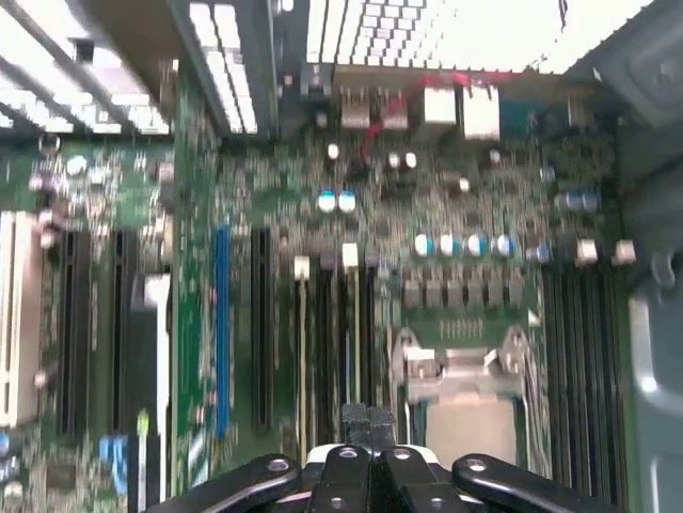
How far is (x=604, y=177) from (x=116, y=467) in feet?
0.88

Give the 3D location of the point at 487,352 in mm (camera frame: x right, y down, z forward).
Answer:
(71, 43, 204)

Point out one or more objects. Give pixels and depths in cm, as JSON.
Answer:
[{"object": "silver processor socket", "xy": [462, 375], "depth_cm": 19.9}]

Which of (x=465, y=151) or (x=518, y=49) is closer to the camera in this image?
(x=518, y=49)

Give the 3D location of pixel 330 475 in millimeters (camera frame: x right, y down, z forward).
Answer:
(-2, 52, 102)

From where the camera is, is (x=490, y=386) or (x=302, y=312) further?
(x=490, y=386)

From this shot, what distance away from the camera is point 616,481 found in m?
0.21

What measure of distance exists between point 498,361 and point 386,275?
0.07m

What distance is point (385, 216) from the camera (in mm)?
207

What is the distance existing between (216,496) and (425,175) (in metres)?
0.17

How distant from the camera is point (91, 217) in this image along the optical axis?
0.19 m

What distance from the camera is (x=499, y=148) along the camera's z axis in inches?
8.50

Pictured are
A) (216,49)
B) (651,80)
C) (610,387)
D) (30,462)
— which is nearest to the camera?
(216,49)

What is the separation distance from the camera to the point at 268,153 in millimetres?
203

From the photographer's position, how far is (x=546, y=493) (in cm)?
9.2

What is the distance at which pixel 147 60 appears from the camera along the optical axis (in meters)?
0.13

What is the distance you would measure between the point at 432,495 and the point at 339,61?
15.3cm

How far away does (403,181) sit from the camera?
20.3 cm
